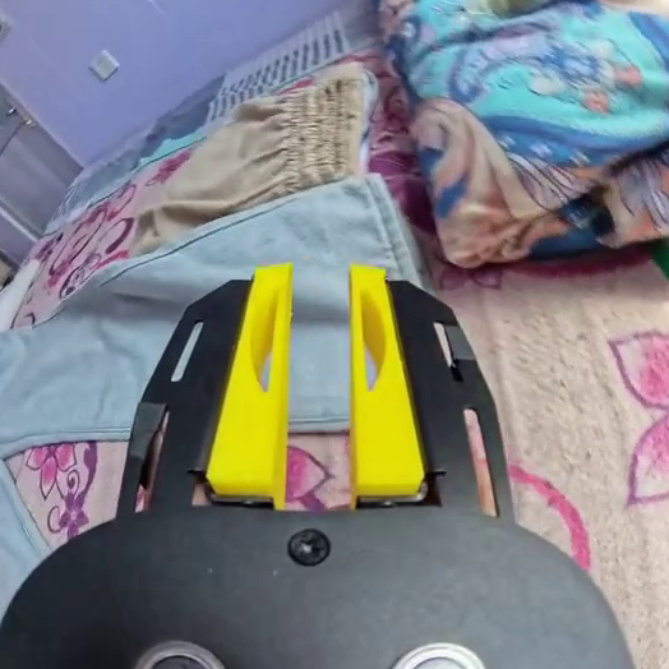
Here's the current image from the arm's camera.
**Point (541, 211) or point (407, 4), farther from camera? Use a full sentence.**
Looking at point (541, 211) and point (407, 4), the one further back is point (407, 4).

**Estimate the camera's range to point (224, 199). I need it in mm. Use a full sentence.**
The distance from the camera to point (224, 199) is 361 millimeters.

**Determine whether point (33, 217) or point (591, 104) is closer to the camera. Use a full sentence.**
For point (33, 217) versus point (591, 104), closer to the camera is point (591, 104).

**depth from camera for point (618, 443)
I need it in mm. Use a full sentence.**
In camera coordinates, point (618, 443) has a depth of 164 millimeters.

**Tell me how far it is between point (618, 443) and point (407, 4). I need it in mm. Tell me briefly.**
Straight-line distance, point (618, 443) to point (407, 4): 482 millimeters.

